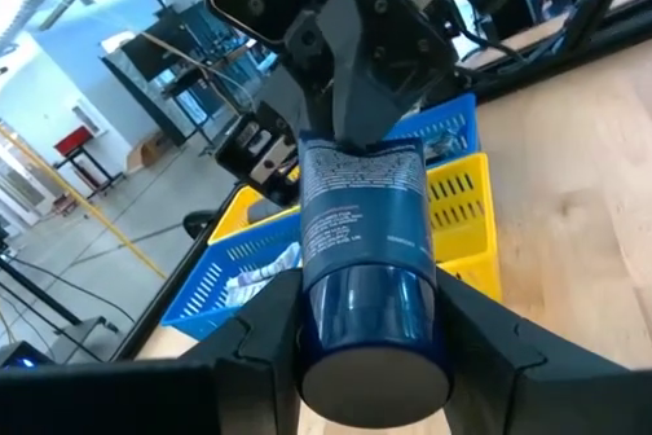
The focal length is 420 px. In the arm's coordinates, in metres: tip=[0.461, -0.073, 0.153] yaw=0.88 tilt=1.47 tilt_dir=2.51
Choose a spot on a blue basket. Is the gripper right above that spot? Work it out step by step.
Blue basket: pixel (242, 253)
Going straight down, the gripper lands at: (364, 280)
Gap right in the image ≈ -0.178 m
Gap up in the image ≈ 0.294 m
Image right, in the arm's axes = (cos(yaw), sin(yaw)) = (cos(0.88), sin(0.88)) = (0.637, 0.771)
Image up, in the arm's axes = (-sin(yaw), cos(yaw)) = (-0.771, 0.637)
Move = gap right × image right + gap up × image up = -0.178 × (0.637, 0.771) + 0.294 × (-0.771, 0.637) = (-0.340, 0.050) m
Goal = tip + move = (0.461, -0.073) + (-0.340, 0.050) = (0.121, -0.023) m
Distance to move = √((-0.340)² + 0.050²) = 0.344 m
Lined up (within 0.02 m)? 0.344 ≥ 0.02, so no
